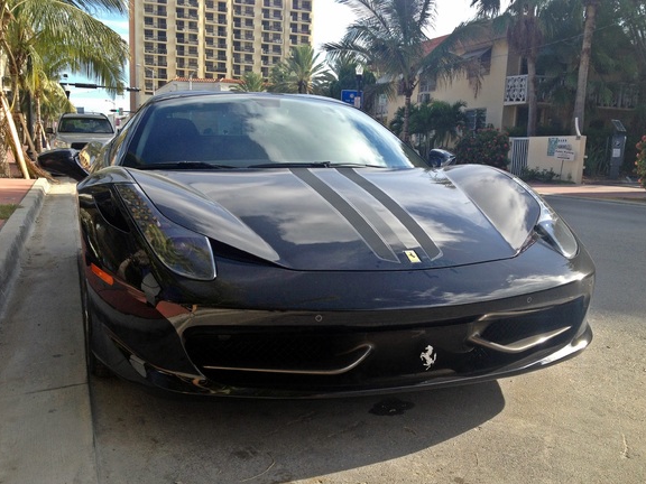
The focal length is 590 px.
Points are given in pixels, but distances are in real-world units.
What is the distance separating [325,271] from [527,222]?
107cm

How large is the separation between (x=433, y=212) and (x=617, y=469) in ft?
3.83

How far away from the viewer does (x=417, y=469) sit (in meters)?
1.99

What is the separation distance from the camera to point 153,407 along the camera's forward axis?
7.88ft

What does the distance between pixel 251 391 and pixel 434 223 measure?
3.30 feet

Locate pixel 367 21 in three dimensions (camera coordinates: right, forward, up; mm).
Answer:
(1781, 23800, 8855)

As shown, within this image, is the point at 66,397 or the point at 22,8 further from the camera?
the point at 22,8

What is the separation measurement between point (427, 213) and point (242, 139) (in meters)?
1.24

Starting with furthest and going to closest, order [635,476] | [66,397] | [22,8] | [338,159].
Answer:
[22,8]
[338,159]
[66,397]
[635,476]

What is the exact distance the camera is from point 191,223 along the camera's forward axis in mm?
2148

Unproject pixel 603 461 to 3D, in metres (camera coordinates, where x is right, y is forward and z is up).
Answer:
(0.99, 2.07, -0.77)

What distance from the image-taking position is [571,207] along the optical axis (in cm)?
1176

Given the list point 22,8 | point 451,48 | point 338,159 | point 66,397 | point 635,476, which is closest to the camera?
point 635,476

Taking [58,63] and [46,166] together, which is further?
[58,63]

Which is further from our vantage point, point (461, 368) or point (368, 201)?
point (368, 201)

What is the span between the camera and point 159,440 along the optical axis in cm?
215

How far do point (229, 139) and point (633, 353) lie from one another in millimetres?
2449

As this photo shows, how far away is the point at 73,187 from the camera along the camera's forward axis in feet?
40.6

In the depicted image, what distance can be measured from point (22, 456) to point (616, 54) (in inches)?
1105

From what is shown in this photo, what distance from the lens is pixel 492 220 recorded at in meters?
2.54

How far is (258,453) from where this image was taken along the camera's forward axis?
2.08 m

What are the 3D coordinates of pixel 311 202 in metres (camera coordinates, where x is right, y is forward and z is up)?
(-0.05, 2.47, 0.17)

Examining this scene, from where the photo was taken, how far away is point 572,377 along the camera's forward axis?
280 cm
